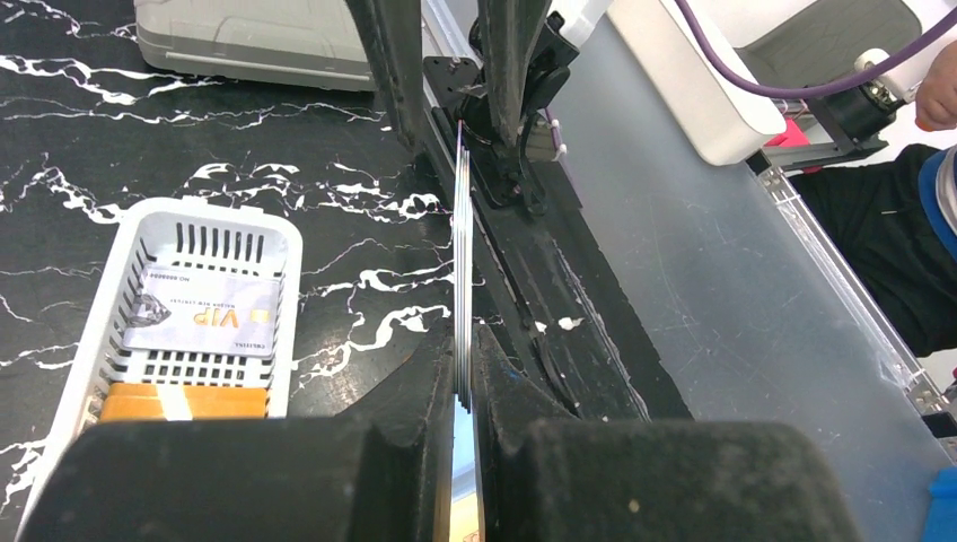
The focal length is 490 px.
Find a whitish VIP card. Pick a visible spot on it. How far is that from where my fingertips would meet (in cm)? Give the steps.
Where the fingertips would meet: pixel (461, 334), depth ≈ 14.9 cm
Whitish VIP card: pixel (204, 311), depth ≈ 32.0 cm
Forward = object depth − fingertip depth = 32.0 − 14.9 = 17.1 cm
Right of the fingertips ≈ -17.2 cm
Down from the fingertips ≈ 0.6 cm
Distance = √(forward² + right² + down²) = √(17.1² + (-17.2)² + 0.6²) = 24.3 cm
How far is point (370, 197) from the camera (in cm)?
42.9
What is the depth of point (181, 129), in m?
0.384
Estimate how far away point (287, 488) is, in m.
0.031
